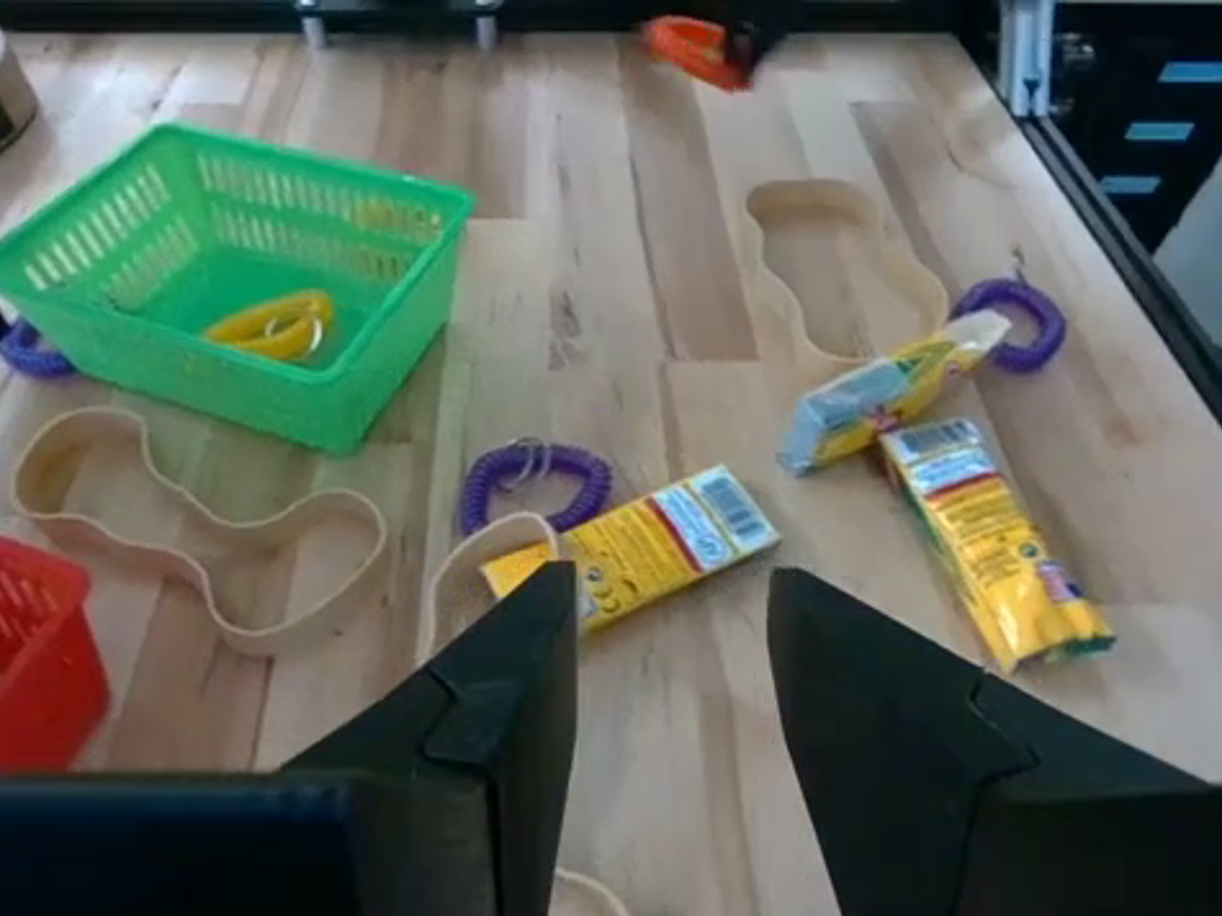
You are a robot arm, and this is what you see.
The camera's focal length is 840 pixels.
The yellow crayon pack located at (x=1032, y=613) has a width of thirty millimetres.
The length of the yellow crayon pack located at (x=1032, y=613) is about ninety-three millimetres.
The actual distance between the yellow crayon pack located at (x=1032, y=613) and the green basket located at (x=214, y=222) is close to three hundred sixty-eight millimetres.
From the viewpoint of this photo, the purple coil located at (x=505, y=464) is three hundred ten millimetres away.
